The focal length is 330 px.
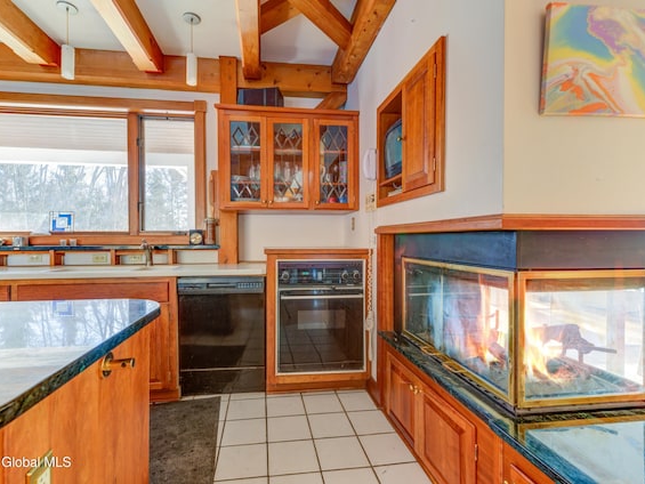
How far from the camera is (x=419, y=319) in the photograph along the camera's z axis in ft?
6.28

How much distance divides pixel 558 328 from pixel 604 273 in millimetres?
237

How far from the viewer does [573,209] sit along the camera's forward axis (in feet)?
3.49

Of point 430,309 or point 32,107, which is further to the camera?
point 32,107

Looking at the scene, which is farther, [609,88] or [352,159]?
[352,159]

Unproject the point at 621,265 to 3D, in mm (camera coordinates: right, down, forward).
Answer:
(1025, 80, 1141)

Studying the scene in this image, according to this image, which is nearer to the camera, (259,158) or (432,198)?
(432,198)

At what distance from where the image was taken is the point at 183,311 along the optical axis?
7.92 feet

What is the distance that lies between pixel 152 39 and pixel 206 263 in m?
1.87

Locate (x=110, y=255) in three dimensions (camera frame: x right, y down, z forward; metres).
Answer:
(-1.87, 0.12, 2.93)

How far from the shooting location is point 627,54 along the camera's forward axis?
1.04 metres

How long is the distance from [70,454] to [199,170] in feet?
8.77

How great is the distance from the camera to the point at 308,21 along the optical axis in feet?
7.98

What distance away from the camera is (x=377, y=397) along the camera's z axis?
7.65ft

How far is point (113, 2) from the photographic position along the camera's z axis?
6.48 ft

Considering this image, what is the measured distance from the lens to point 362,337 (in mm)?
2575

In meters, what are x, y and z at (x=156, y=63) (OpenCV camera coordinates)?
(-1.36, -1.47, 2.73)

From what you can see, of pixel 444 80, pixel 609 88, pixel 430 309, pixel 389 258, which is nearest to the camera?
pixel 609 88

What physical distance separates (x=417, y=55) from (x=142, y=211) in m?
2.64

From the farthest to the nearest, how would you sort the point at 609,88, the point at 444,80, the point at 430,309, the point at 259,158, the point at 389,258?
the point at 259,158
the point at 389,258
the point at 430,309
the point at 444,80
the point at 609,88

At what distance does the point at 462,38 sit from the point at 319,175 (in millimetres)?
1689

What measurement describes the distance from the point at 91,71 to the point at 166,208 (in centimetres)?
125

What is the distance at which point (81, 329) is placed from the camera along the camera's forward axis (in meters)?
0.96
